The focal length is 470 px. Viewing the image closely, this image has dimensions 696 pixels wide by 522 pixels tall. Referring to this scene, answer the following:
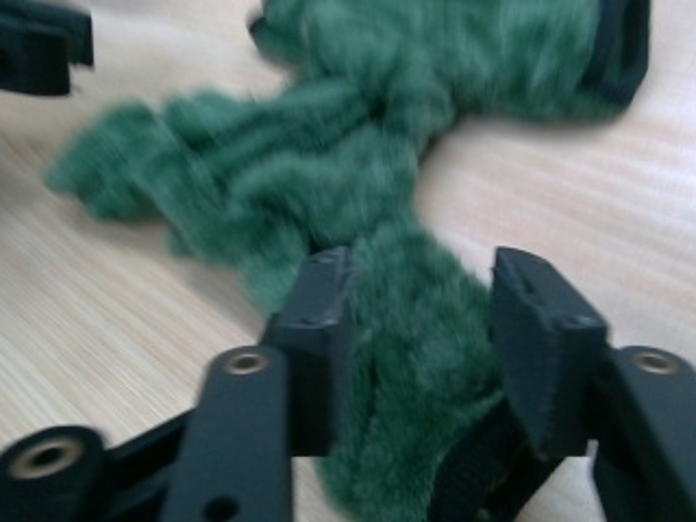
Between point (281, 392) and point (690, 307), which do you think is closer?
point (281, 392)

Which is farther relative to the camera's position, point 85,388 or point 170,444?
point 85,388

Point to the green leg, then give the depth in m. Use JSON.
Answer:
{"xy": [414, 359], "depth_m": 0.118}

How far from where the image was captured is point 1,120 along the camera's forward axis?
29.8 centimetres

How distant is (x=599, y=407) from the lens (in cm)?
6.9

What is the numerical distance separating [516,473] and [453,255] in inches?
2.53

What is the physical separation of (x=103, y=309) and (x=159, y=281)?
0.077ft

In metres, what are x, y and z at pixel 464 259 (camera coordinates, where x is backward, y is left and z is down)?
(-0.154, -0.039, 0.000)

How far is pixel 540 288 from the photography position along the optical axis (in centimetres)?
8.2

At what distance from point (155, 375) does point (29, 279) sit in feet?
0.284

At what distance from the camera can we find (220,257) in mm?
174

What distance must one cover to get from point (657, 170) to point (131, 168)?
19.4cm

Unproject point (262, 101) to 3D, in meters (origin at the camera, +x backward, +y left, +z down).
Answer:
(-0.191, 0.034, -0.064)

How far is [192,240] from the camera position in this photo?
0.175 meters

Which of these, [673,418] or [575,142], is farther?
[575,142]

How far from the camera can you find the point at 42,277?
8.08 inches

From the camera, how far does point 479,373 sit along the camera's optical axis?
0.111m

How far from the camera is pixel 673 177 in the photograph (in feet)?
0.489
